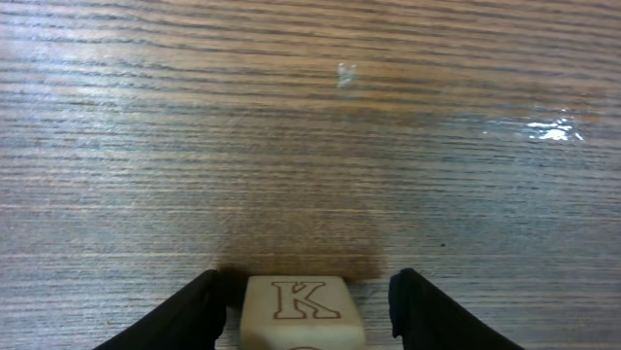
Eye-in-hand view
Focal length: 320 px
How far are you from the pale wooden cube at (301, 316)? Measure from the fingertips. Report lengths in m. Answer in a sentence.
Measured at the fingertips, my distance to the pale wooden cube at (301, 316) is 0.018 meters.

